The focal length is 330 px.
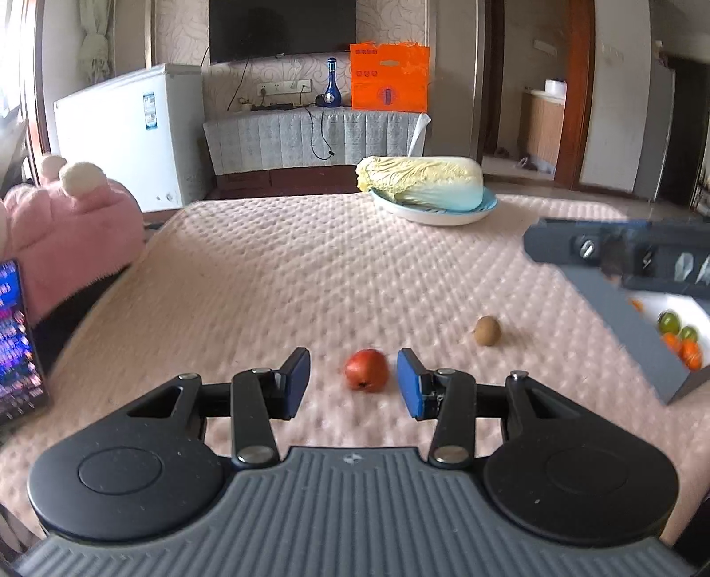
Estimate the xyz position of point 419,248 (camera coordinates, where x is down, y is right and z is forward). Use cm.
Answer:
(-3.7, 8.2, 41.1)

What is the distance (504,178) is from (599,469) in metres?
2.814

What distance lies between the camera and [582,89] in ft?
6.042

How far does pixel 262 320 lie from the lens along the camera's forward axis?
0.965 ft

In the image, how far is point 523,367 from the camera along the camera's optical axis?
0.243m

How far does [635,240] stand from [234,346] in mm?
277

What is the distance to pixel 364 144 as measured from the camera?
66.76 inches

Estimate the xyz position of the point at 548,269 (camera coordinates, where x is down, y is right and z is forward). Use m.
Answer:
(-0.011, 0.248, 0.371)

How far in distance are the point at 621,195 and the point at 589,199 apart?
0.621 metres

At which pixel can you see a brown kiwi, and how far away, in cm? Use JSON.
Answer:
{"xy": [487, 331], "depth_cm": 26.0}

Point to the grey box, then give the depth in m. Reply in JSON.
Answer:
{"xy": [621, 320], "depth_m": 0.249}

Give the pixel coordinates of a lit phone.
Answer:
(18, 342)

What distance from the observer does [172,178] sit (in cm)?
150.7

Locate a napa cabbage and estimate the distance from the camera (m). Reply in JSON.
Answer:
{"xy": [422, 182], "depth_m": 0.472}

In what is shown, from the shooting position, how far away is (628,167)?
2.185 m

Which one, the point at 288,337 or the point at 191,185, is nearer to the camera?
the point at 288,337

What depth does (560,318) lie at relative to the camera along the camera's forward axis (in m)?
0.291

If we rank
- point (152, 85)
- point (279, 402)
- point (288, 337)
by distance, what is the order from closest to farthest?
point (279, 402) → point (288, 337) → point (152, 85)

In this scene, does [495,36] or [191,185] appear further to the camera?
[495,36]

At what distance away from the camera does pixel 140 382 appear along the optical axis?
22.0 centimetres

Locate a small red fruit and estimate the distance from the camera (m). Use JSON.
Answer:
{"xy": [366, 375], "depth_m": 0.216}

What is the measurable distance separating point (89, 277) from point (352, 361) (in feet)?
0.970

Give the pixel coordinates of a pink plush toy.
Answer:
[67,231]
